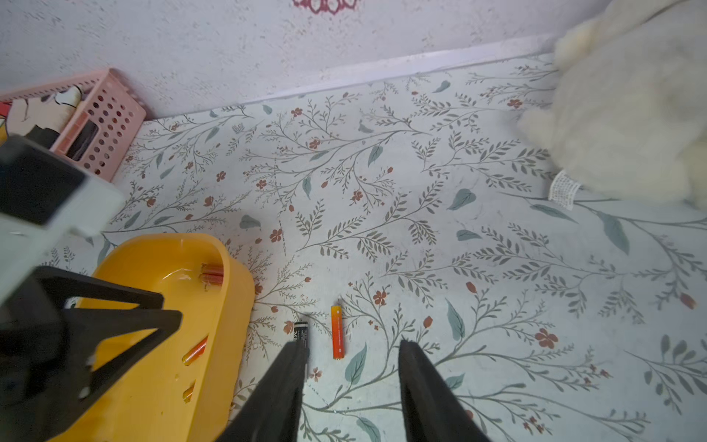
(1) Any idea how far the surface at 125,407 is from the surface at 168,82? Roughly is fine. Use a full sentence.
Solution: distance from the surface at 125,407 to the surface at 168,82 is roughly 46 centimeters
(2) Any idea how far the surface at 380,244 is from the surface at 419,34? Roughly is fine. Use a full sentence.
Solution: distance from the surface at 380,244 to the surface at 419,34 is roughly 30 centimeters
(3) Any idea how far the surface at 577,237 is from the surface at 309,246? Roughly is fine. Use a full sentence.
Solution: distance from the surface at 577,237 to the surface at 309,246 is roughly 26 centimeters
